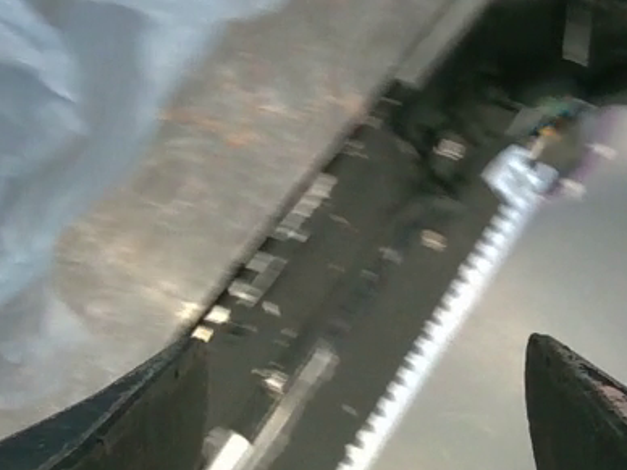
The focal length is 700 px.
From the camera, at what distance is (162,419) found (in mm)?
116

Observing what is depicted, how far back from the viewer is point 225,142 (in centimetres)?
34.5

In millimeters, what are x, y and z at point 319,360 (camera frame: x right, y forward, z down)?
(4, 369, 67)

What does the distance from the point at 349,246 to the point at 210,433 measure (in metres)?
0.122

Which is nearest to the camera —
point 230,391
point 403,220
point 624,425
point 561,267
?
point 624,425

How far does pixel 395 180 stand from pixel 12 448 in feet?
1.064

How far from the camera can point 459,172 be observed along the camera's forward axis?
418 mm

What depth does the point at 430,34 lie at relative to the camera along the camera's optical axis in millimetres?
417

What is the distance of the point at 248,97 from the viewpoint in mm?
352

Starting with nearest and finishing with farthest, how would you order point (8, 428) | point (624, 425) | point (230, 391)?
point (624, 425), point (8, 428), point (230, 391)

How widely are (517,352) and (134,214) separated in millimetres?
267

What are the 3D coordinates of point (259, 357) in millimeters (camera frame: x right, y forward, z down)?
(-26, 351, 62)

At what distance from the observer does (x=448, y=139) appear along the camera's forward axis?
1.347 ft

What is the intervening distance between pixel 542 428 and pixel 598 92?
0.278m

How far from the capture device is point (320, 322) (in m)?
0.371

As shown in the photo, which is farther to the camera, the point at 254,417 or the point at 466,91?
the point at 466,91

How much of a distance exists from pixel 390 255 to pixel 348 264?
0.097 ft

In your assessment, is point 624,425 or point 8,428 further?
point 8,428

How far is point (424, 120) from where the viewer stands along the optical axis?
0.404m

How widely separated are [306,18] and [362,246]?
124 mm

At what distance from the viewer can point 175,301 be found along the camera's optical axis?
12.96 inches

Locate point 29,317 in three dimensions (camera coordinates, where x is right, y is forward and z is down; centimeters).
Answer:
(-11.6, 29.6, 3.4)

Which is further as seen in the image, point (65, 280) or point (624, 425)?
point (65, 280)
